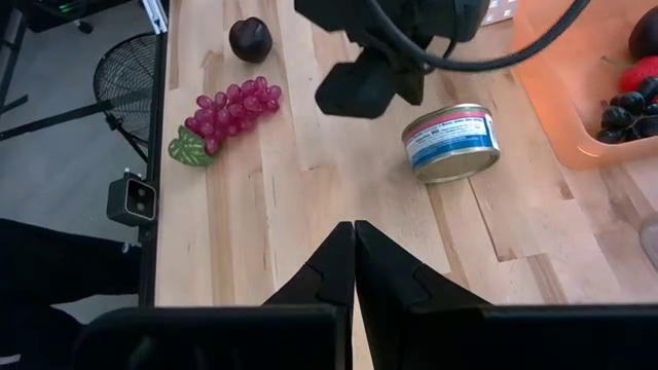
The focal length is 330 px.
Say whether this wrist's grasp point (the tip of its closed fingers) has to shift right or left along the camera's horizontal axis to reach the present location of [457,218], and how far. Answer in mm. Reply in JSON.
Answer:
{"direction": "right", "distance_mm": 120}

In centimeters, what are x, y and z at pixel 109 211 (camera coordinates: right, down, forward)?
(-23.9, 3.0, 36.6)

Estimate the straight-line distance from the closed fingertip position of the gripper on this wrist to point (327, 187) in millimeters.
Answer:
271

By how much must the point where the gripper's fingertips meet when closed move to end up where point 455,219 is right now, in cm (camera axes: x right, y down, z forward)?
(11.9, 1.7, 22.8)

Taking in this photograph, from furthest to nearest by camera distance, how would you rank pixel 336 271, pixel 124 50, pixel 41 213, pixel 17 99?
pixel 17 99
pixel 41 213
pixel 124 50
pixel 336 271

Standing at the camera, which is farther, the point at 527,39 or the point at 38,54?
the point at 38,54

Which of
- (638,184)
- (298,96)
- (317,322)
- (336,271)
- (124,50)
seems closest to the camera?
(317,322)

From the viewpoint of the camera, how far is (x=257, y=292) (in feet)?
1.15

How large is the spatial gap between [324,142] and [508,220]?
0.21m

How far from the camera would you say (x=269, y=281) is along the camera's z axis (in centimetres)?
35.3

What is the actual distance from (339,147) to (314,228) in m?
0.10

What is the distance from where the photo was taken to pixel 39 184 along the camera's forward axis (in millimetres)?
1652

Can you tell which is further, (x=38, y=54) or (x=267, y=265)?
(x=38, y=54)

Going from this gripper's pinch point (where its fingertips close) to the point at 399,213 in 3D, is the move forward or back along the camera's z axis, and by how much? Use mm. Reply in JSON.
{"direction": "forward", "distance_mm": 242}

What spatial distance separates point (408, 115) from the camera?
0.39 metres

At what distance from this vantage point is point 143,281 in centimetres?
38.4

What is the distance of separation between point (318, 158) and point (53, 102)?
7.147ft

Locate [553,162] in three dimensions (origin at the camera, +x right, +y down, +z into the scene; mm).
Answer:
(229, -21, 336)

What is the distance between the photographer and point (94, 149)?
5.435ft

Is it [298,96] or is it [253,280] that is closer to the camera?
[253,280]

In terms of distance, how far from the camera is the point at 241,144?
428 millimetres

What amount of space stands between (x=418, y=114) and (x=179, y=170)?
1.009 feet

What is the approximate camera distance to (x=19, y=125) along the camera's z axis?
6.099 feet

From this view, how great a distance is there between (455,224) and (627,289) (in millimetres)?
146

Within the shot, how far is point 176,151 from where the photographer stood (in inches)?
15.71

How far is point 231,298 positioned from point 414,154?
0.784 feet

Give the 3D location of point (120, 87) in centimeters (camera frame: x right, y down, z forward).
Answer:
(-68.7, -32.0, 110.8)
